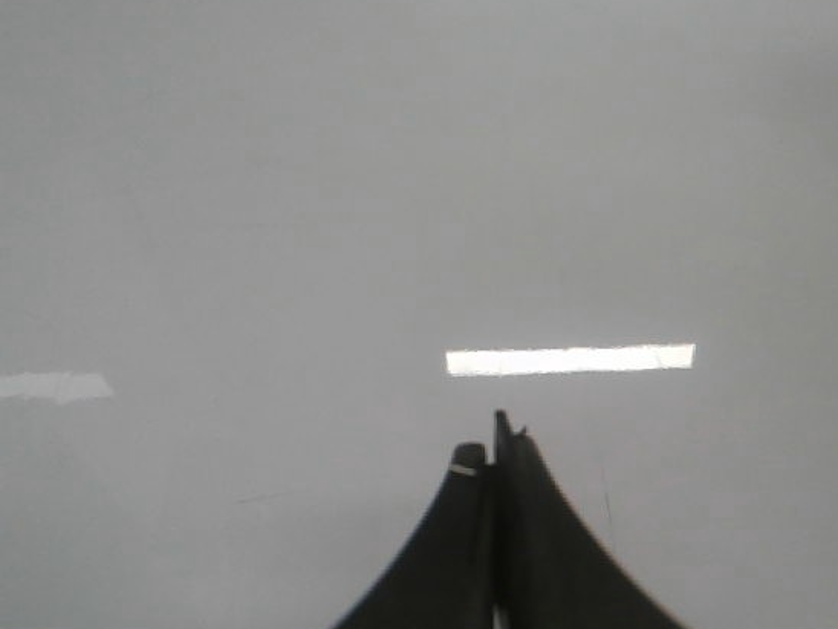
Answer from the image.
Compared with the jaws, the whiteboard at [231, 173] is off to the left.
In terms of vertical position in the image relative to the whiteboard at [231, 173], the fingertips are further down.
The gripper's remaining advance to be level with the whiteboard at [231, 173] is 30.1 cm.
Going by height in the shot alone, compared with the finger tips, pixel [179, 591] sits lower.
